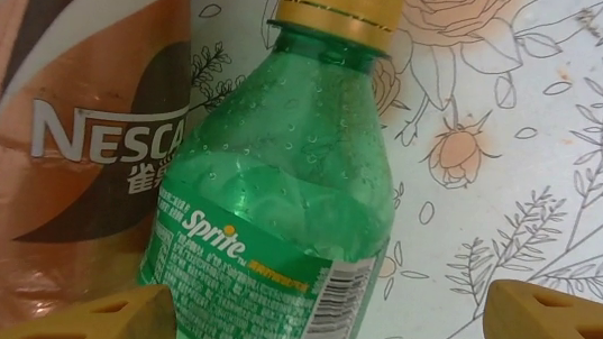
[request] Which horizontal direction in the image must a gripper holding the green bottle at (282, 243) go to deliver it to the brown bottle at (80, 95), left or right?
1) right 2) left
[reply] 2
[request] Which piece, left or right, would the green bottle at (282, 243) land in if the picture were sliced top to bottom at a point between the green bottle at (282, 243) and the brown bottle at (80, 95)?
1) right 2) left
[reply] 1
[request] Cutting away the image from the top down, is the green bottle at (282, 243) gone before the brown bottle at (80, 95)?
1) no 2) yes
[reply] 1
